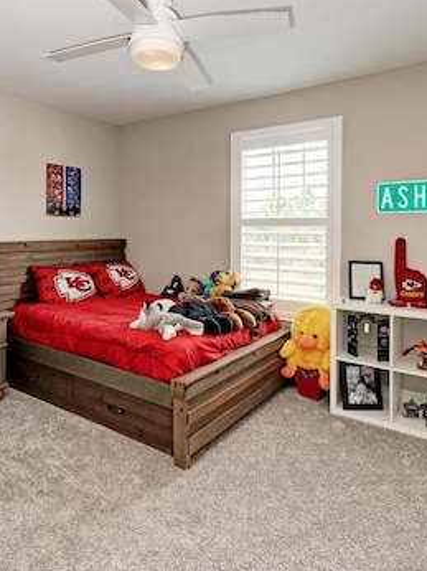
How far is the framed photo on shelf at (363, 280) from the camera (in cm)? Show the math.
Edges: (364, 260), (364, 300)
True span ≈ 29.3 cm
Apparent span = 300 − 260 = 40 px
Focal length ≈ 430 px
Depth = focal length × true span ÷ apparent span = 430 × 29.3 ÷ 40 = 315.0 cm
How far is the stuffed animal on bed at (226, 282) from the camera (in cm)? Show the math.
Edges: (210, 296), (238, 272)
True span ≈ 31.3 cm
Apparent span = √((238 − 210)² + (296 − 272)²) = 37 px
Depth = focal length × true span ÷ apparent span = 430 × 31.3 ÷ 37 = 363.8 cm
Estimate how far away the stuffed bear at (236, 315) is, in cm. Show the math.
Edges: (207, 300), (262, 314)
True span ≈ 41.3 cm
Apparent span = √((262 − 207)² + (314 − 300)²) = 57 px
Depth = focal length × true span ÷ apparent span = 430 × 41.3 ÷ 57 = 311.6 cm
